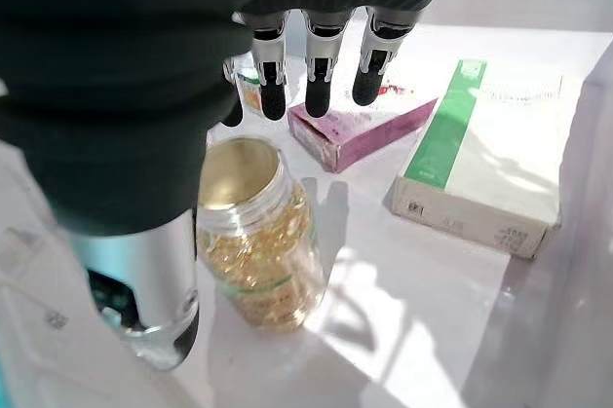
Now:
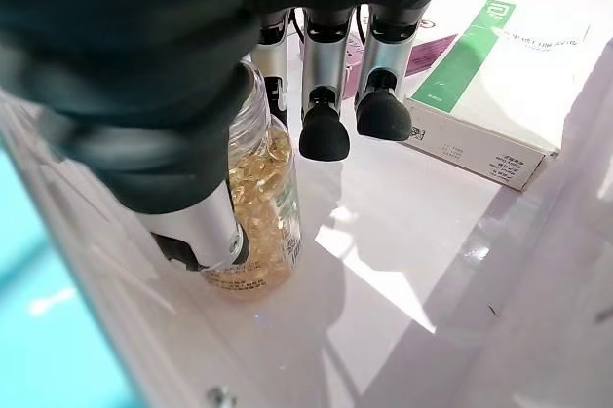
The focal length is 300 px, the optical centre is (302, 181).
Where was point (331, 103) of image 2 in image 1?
moved
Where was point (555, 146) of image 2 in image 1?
[556, 217]
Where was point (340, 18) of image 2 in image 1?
on the gripper
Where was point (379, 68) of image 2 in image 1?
moved
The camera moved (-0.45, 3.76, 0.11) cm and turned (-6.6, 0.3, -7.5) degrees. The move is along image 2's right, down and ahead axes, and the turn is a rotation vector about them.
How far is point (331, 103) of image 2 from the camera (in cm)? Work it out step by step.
Same point in image 1: it moved, so can't triangulate
Depth by eye: about 14.1 cm
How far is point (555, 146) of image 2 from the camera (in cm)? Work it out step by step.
Same point in image 1: (556, 217)
Lens distortion: small
Without the rotation = (556, 217) rotated by (6.6, -0.3, 7.5) degrees = (545, 214)
Parallax in y = 214 - 146 = 68 px
Pixels from centre = 214 - 181 = 33 px
Depth = (focal length * move down - pixels from centre * move ahead) / parallax = (300 * 3.76 - 33 * 0.11) / 68 = (1128 - 3.63) / 68 = 1124.37 / 68 = 16.5 cm
